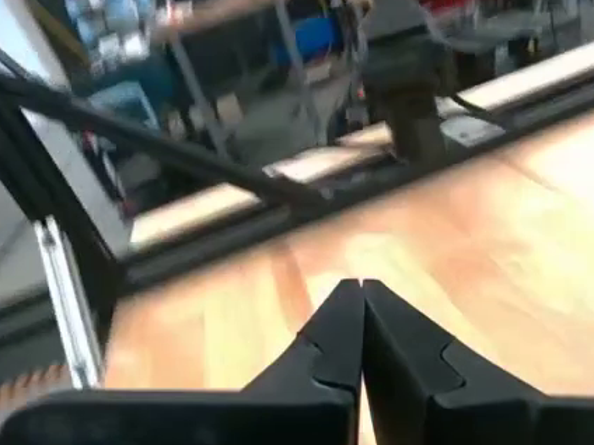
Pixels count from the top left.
Prompt: Which one is farther, camera-wise: the spot at (216, 434) or the spot at (87, 290)?
Response: the spot at (87, 290)

Prompt: Tell me the distance between the camera and the spot at (451, 203).
Response: That's 16.5 in.

Prompt: Checking: how far is the spot at (451, 203) from the spot at (352, 253)?
Response: Roughly 4.3 in in a straight line.

Prompt: how far apart the spot at (87, 290) and the spot at (208, 244)
Response: They're about 4.7 in apart.

